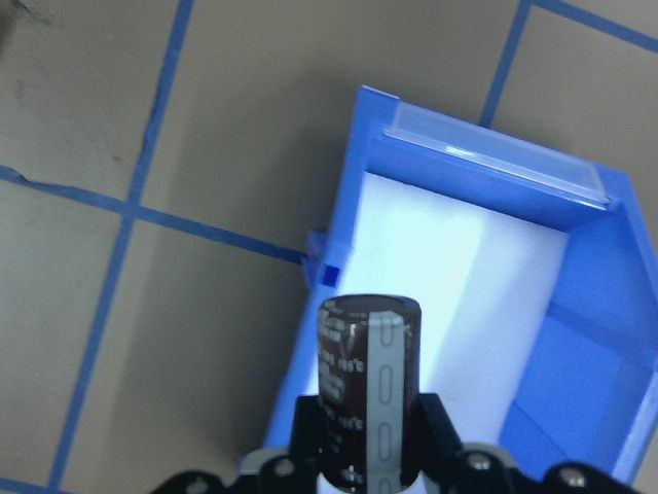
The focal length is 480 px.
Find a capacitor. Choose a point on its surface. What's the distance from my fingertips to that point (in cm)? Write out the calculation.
Where the fingertips would meet: pixel (367, 422), depth ≈ 16.0 cm
Capacitor: pixel (368, 333), depth ≈ 13.1 cm
Forward = object depth − fingertip depth = 13.1 − 16.0 = -2.9 cm
Right of the fingertips ≈ -0.2 cm
Down from the fingertips ≈ -3.5 cm
Distance = √(forward² + right² + down²) = √((-2.9)² + (-0.2)² + (-3.5)²) = 4.5 cm
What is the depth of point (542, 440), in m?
0.356
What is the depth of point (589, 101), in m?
0.376
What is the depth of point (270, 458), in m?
0.115
